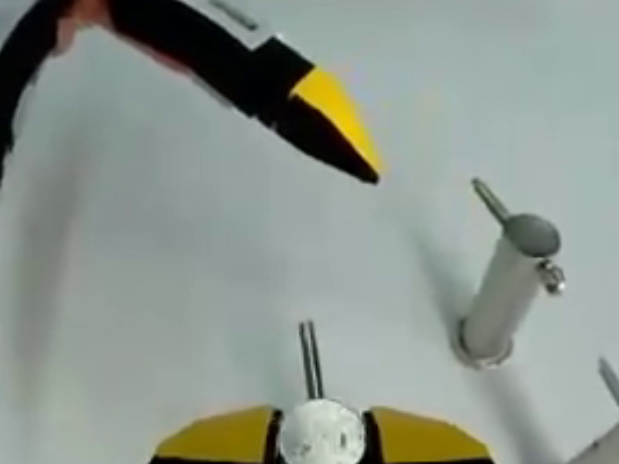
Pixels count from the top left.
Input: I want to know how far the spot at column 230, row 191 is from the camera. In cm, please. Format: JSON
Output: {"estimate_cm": 25.2}
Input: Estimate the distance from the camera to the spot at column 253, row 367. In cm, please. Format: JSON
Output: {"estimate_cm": 18.2}
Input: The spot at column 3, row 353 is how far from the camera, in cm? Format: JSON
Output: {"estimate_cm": 17.9}
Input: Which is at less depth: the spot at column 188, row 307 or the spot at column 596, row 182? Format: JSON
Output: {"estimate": "spot at column 188, row 307"}
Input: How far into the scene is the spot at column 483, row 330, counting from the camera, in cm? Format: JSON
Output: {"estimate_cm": 16.7}
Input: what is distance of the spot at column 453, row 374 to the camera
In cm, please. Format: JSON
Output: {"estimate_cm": 17.8}
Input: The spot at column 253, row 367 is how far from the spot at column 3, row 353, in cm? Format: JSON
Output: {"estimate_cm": 11.0}
